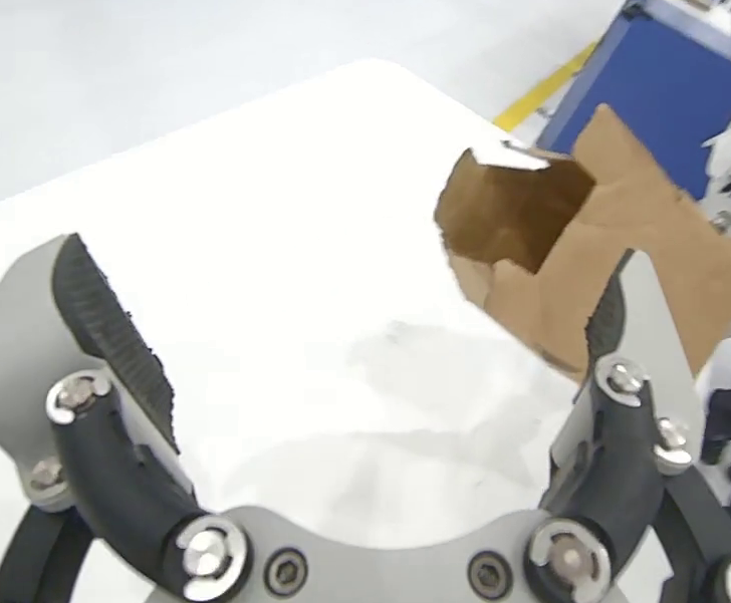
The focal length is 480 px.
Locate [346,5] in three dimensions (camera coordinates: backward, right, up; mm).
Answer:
(-2271, -98, 1502)

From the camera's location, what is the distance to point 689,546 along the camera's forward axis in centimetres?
7.4

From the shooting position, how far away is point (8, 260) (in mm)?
363

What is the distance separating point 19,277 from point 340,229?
1.315 ft

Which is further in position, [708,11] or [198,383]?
[708,11]

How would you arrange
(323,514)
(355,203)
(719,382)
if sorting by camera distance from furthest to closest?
(719,382) > (355,203) > (323,514)

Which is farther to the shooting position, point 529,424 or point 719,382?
point 719,382

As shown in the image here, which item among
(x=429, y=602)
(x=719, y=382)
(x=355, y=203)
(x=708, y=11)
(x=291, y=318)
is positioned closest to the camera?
(x=429, y=602)

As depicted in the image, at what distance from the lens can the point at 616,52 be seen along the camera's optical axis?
97.3 centimetres

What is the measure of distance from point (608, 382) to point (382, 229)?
419 millimetres

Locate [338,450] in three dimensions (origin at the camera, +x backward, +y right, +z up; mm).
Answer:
(-355, -18, -105)

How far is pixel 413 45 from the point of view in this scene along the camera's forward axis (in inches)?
87.29

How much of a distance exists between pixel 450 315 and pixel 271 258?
0.566 ft

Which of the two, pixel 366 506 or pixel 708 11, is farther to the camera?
pixel 708 11

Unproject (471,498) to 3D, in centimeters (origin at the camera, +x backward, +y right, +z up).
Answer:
(-36.2, 7.7, -14.1)

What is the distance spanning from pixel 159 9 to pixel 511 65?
5.654 feet

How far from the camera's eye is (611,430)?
0.258ft

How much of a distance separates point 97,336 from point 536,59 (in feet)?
9.772

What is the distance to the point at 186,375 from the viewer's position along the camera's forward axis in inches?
13.98

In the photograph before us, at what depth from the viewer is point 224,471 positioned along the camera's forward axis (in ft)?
1.073

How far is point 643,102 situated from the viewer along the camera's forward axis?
3.245 ft

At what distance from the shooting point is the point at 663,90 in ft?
3.132

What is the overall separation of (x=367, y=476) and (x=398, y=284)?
0.176 meters
